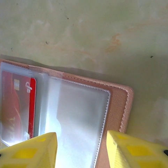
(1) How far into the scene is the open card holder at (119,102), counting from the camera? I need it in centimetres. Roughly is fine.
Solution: About 10 centimetres.
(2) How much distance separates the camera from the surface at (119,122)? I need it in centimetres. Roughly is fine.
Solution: 10 centimetres from the camera.
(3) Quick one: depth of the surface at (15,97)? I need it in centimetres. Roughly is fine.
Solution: It's 15 centimetres away.
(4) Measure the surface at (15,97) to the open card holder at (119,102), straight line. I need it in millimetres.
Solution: My estimate is 110 millimetres.
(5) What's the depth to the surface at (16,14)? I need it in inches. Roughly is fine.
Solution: Its depth is about 6 inches.
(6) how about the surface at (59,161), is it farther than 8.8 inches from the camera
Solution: Nope
